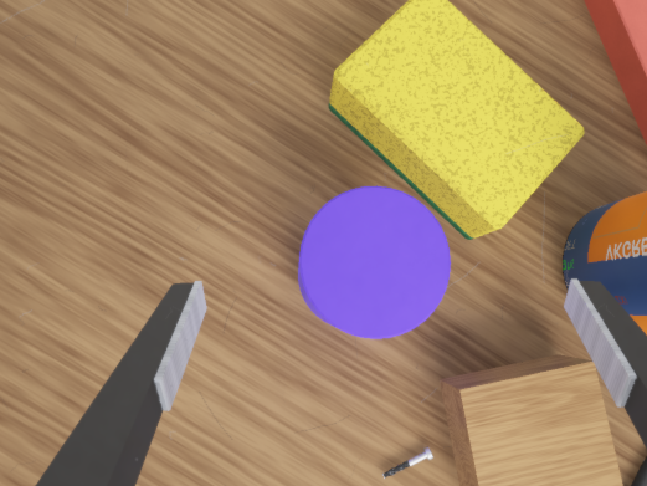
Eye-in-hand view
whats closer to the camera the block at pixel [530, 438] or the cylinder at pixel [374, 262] The cylinder
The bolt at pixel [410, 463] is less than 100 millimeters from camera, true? No
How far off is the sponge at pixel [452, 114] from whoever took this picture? About 217 millimeters
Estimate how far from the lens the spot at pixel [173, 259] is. About 242 millimeters
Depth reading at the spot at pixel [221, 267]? About 243 millimeters
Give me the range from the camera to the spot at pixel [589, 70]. About 265 millimeters
